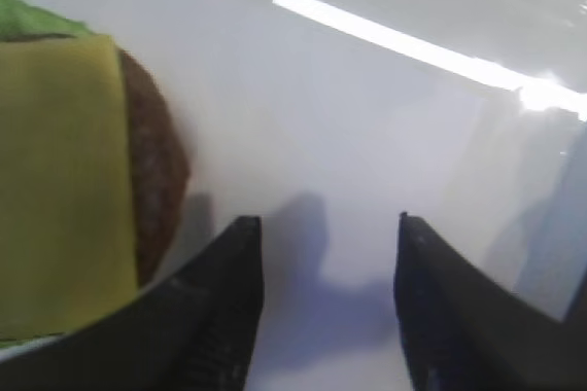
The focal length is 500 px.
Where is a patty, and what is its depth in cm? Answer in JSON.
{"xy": [159, 162], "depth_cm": 14.0}
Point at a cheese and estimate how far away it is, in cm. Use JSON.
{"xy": [67, 246], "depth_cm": 13.8}
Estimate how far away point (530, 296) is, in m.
0.180
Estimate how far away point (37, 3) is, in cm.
18.0
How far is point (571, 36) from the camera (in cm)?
17.6
